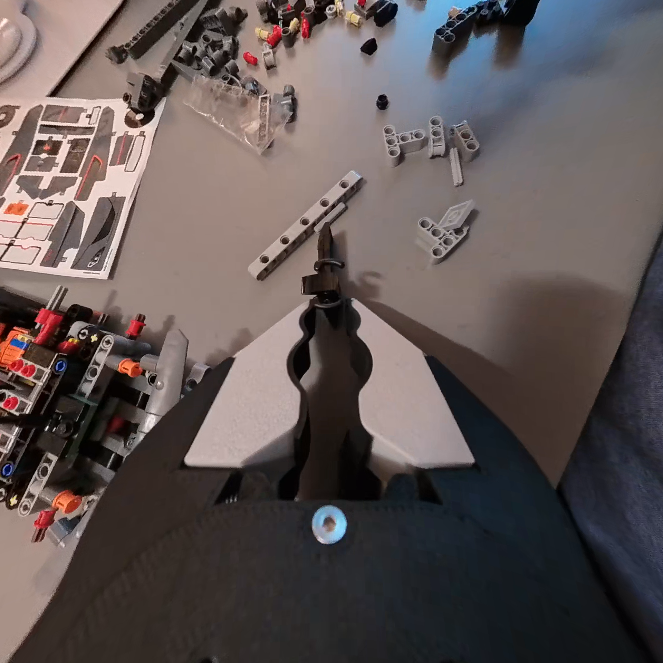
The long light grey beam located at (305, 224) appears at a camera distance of 0.17 m.
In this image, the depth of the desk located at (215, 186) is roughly 0.19 m.
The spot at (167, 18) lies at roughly 0.22 m from the camera.
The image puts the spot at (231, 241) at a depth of 0.17 m.
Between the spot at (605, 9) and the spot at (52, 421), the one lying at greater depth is the spot at (605, 9).
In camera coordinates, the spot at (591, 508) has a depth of 0.12 m.
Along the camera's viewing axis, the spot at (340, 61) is 0.19 m out.
